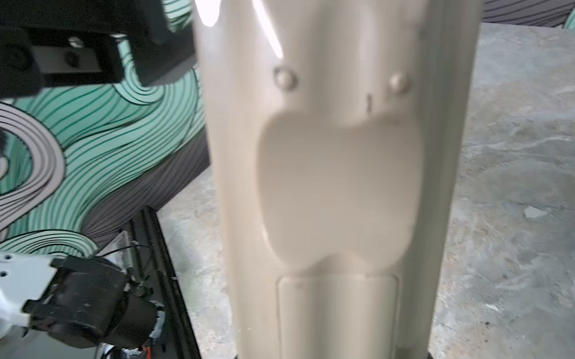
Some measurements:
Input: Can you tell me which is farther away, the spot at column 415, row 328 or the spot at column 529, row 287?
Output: The spot at column 529, row 287 is the more distant one.
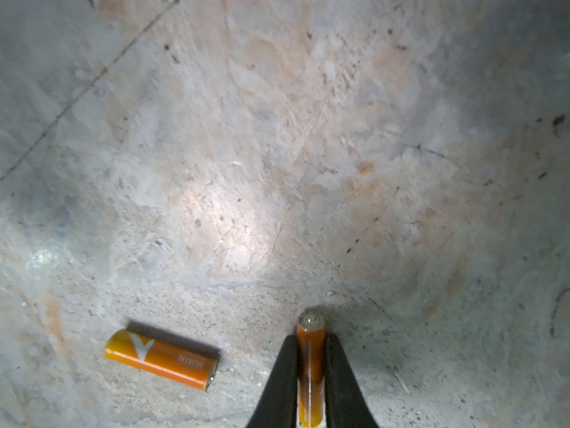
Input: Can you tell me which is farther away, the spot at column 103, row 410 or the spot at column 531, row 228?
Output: The spot at column 103, row 410 is the more distant one.
